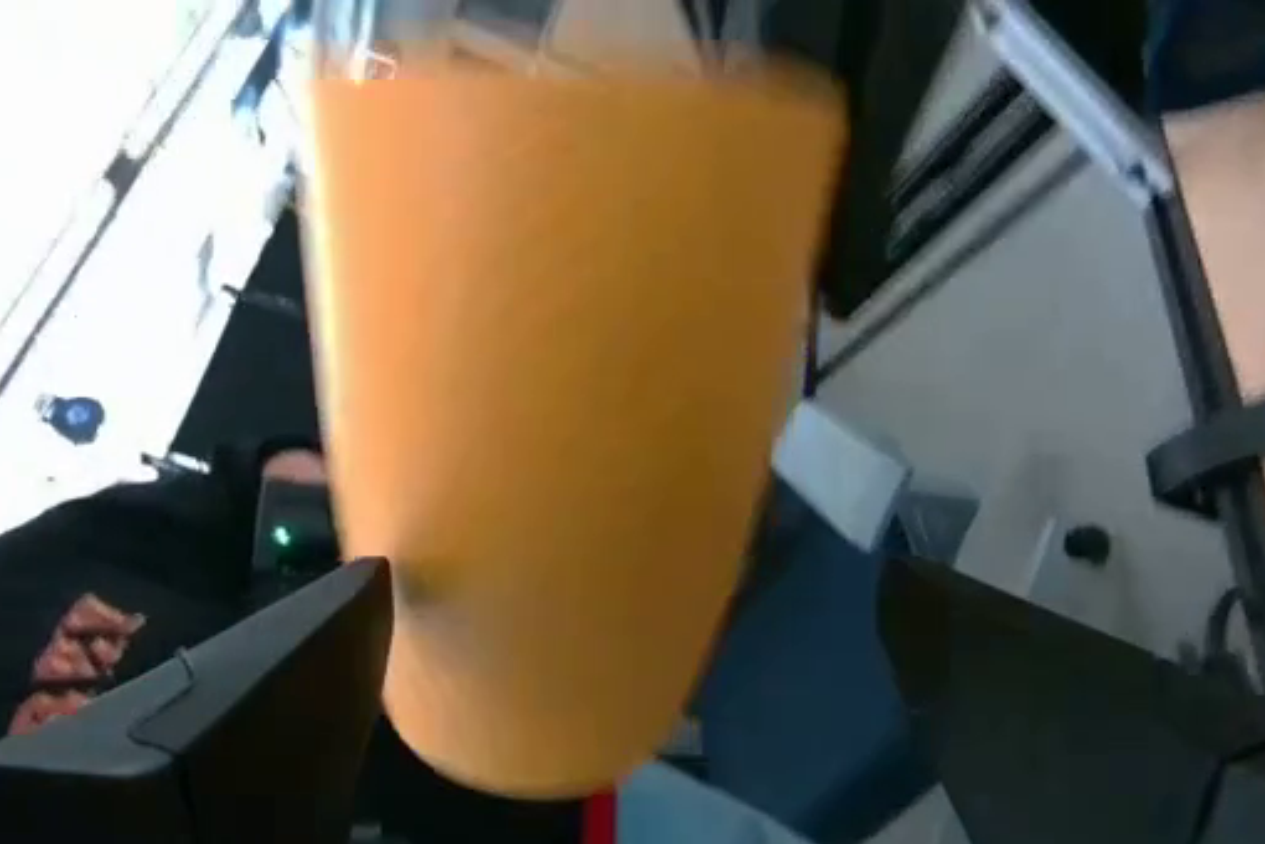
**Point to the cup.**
(541, 373)

